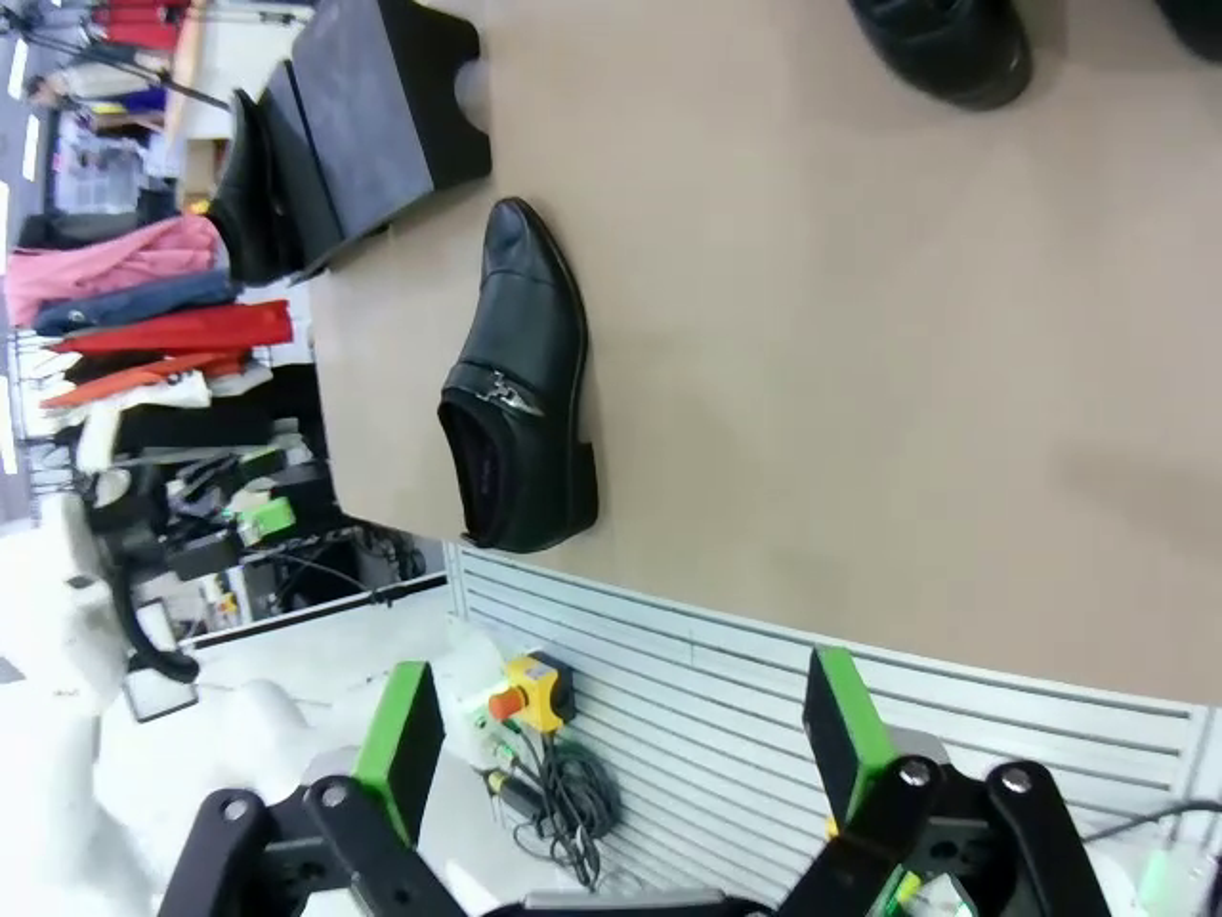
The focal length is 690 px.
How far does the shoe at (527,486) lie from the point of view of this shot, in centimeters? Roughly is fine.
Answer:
Close to 49 cm.
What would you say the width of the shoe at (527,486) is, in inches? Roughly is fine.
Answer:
That'd be about 4 in.
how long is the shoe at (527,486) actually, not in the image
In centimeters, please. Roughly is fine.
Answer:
I'd put the shoe at (527,486) at 27 cm.
